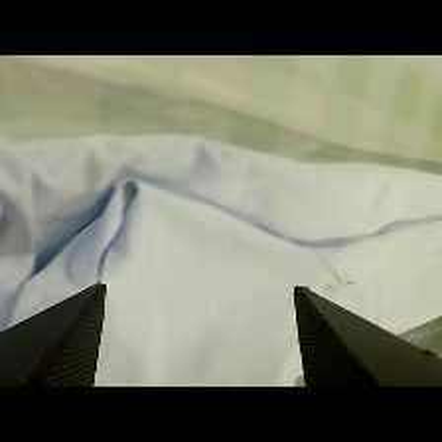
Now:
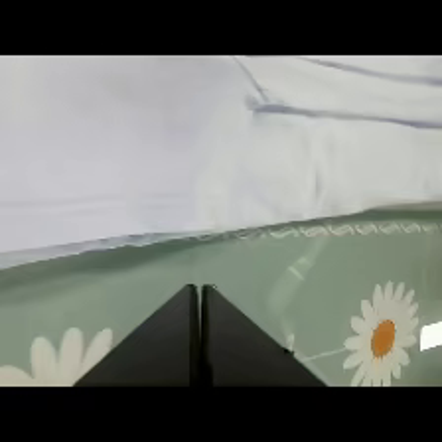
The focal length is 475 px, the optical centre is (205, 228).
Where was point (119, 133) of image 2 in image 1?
[225, 317]
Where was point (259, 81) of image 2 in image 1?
[337, 251]
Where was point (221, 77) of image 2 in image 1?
[311, 254]
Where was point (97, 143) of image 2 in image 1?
[207, 328]
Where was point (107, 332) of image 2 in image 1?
out of view
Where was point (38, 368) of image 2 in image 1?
out of view
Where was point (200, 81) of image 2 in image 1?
[295, 260]
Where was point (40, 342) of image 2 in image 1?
out of view
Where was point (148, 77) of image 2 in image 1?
[258, 265]
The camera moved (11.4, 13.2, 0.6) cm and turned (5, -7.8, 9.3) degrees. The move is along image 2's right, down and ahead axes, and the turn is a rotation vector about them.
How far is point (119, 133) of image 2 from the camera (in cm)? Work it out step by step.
In image 1: (225, 317)
Lens distortion: small
Corrected for the turn = (225, 317) rotated by (-5, 7.8, -9.3) degrees = (310, 353)
Parallax in y = 353 - 133 = 220 px
Pixels from centre = 353 - 228 = 125 px
Depth = (focal length * move down - pixels from centre * move ahead) / parallax = (475 * 13.2 - 125 * 0.6) / 220 = (6270 - 75) / 220 = 6195 / 220 = 28.2 cm
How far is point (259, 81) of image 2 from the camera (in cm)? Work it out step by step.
In image 1: (337, 251)
Lens distortion: small
Corrected for the turn = (337, 251) rotated by (-5, 7.8, -9.3) degrees = (416, 267)
Parallax in y = 267 - 81 = 186 px
Pixels from centre = 267 - 228 = 39 px
Depth = (focal length * move down - pixels from centre * move ahead) / parallax = (475 * 13.2 - 39 * 0.6) / 186 = (6270 - 23.4) / 186 = 6246.6 / 186 = 33.6 cm
